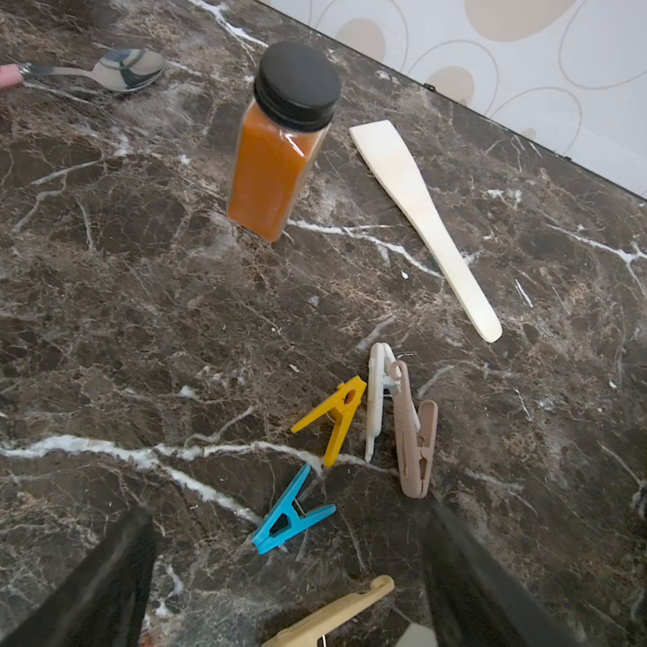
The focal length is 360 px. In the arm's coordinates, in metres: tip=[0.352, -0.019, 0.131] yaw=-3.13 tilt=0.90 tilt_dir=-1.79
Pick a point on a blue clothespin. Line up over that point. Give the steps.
Blue clothespin: pixel (265, 540)
Where the gripper would land: (228, 506)
Offset right in the image: about 0.020 m
Offset up in the image: about -0.015 m
Image right, in the arm's axes = (cos(yaw), sin(yaw)) = (cos(-3.13), sin(-3.13)) = (-1.000, -0.012)
Image up, in the arm's axes = (-sin(yaw), cos(yaw)) = (0.012, -1.000)
Move = offset right * image right + offset up * image up = 0.020 * (-1.000, -0.012) + (-0.015) * (0.012, -1.000) = (-0.020, 0.015) m
Goal = tip + move = (0.352, -0.019) + (-0.020, 0.015) = (0.332, -0.004) m
Distance to move = sqrt((-0.020)^2 + 0.015^2) = 0.025 m
Lined up already (within 0.02 m)? 0.025 >= 0.02, so no
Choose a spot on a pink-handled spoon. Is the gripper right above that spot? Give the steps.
Pink-handled spoon: pixel (124, 70)
Where the gripper would land: (228, 506)
Offset right in the image: about -0.096 m
Offset up in the image: about 0.279 m
Image right, in the arm's axes = (cos(yaw), sin(yaw)) = (cos(-3.13), sin(-3.13)) = (-1.000, -0.012)
Image up, in the arm's axes = (-sin(yaw), cos(yaw)) = (0.012, -1.000)
Move = offset right * image right + offset up * image up = -0.096 * (-1.000, -0.012) + 0.279 * (0.012, -1.000) = (0.099, -0.278) m
Goal = tip + move = (0.352, -0.019) + (0.099, -0.278) = (0.451, -0.297) m
Distance to move = sqrt(0.099^2 + (-0.278)^2) = 0.295 m
Lined up (within 0.02 m)? 0.295 >= 0.02, so no
